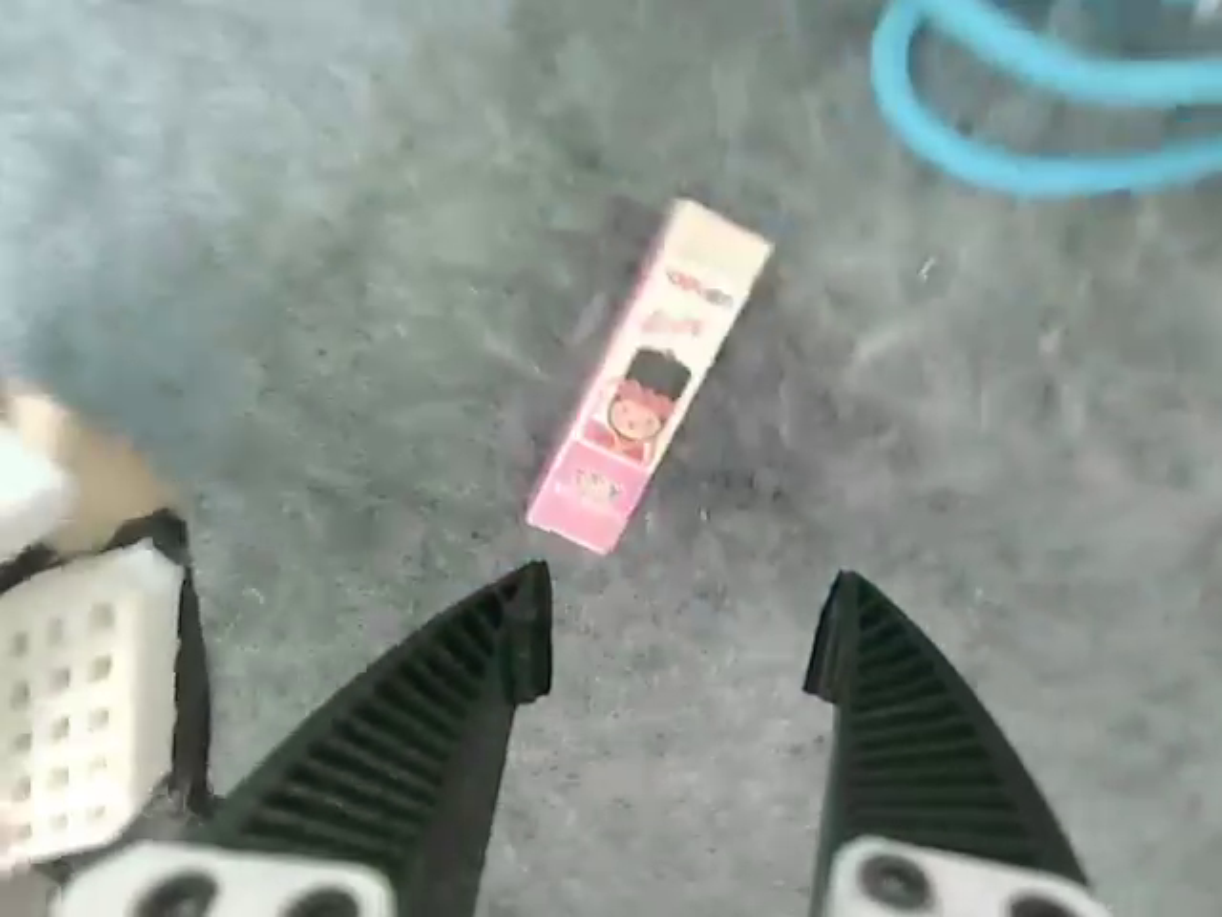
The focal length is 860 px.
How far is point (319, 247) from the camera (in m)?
0.152
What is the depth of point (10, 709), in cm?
14.8
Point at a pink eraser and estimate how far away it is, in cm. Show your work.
Position in the image: (701, 268)
Opposite edges: (566, 538), (725, 220)
Size in pixels = √((725 − 566)² + (538 − 220)²) = 356 px
True size ≈ 5.9 cm
Depth = focal length × true size / size in pixels = 860 × 5.9 / 356 = 14.3 cm
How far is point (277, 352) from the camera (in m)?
0.158
